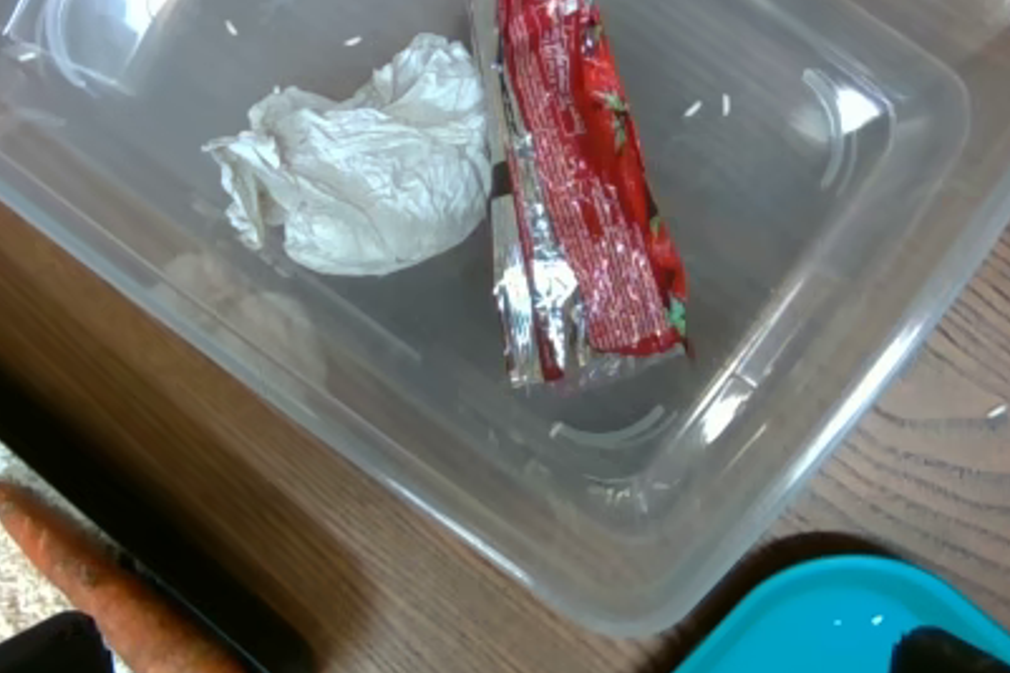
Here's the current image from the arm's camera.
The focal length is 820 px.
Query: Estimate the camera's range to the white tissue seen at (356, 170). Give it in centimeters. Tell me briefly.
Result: 24.8 cm or so.
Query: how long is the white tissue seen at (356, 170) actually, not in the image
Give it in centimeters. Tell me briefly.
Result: Maybe 8.5 cm.
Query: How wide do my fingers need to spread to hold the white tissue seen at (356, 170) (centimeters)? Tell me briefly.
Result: It's about 5.4 cm across.
